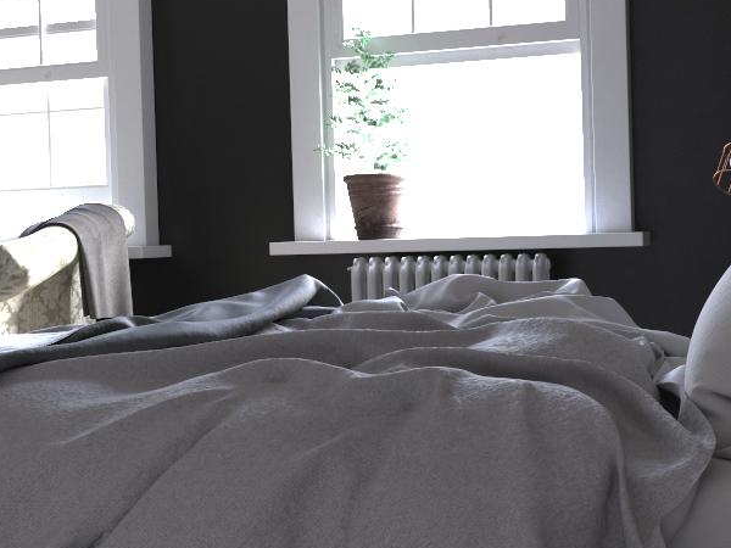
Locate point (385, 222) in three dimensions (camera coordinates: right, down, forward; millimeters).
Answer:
(107, -270, 5630)

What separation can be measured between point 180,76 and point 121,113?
403mm

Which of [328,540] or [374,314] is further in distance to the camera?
[374,314]

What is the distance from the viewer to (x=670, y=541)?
4.65 ft

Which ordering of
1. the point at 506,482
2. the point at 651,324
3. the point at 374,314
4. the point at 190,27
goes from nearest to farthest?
the point at 506,482 → the point at 374,314 → the point at 651,324 → the point at 190,27

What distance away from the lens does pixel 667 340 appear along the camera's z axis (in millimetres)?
2425

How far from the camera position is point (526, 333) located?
2.15m

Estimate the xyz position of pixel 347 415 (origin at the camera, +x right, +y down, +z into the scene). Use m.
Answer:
(-0.03, 0.22, 1.72)

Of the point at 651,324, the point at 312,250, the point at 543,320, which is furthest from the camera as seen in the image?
the point at 312,250

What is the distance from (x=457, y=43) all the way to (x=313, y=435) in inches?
166

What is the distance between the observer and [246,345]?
217 centimetres

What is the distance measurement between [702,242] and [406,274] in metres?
1.50

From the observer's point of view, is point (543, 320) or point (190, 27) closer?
point (543, 320)

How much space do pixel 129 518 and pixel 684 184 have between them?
4.23 meters

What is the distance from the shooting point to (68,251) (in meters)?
4.99

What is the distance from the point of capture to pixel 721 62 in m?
5.22

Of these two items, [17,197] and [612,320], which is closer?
[612,320]

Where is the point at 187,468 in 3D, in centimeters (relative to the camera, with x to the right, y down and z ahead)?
(-27, 29, 167)

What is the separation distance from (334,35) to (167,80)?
1121 mm

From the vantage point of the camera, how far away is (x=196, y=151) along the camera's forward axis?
6332 millimetres

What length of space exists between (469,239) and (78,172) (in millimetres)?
2551

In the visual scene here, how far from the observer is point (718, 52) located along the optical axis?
5.23 m

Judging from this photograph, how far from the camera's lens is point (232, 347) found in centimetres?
216
